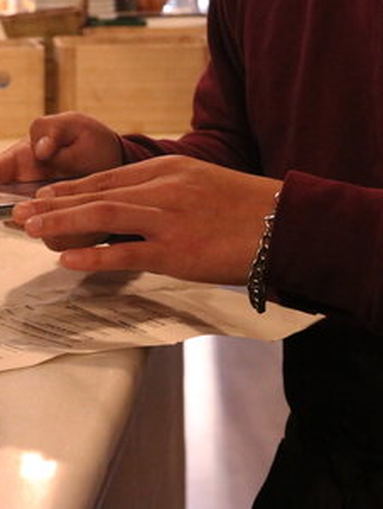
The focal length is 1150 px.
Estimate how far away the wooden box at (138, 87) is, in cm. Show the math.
Edge pixels: (53, 65), (206, 65)
Actual span: about 27.9 cm
Apparent span = 206 - 53 = 153 px
Depth = focal length * actual span / apparent span = 1150 * 27.9 / 153 = 209.7 cm
